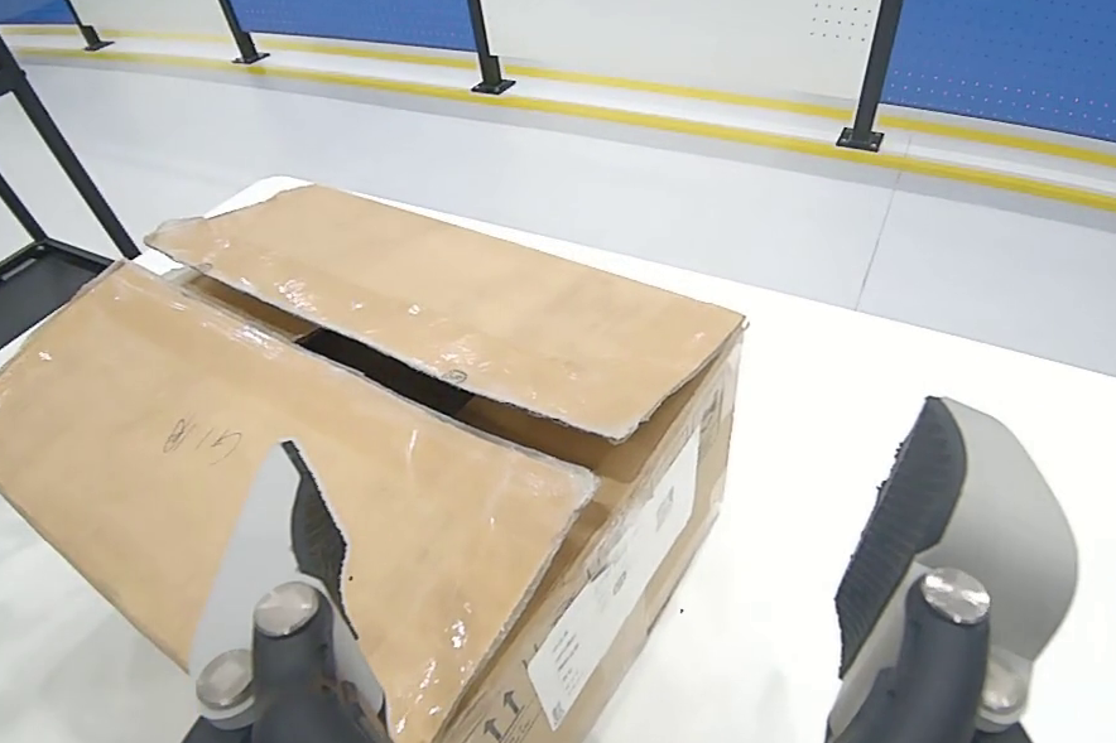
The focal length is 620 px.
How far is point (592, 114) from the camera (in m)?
2.23
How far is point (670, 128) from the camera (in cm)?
214.7
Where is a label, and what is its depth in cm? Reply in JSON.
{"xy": [563, 664], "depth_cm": 23.5}
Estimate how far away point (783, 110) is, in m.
2.16
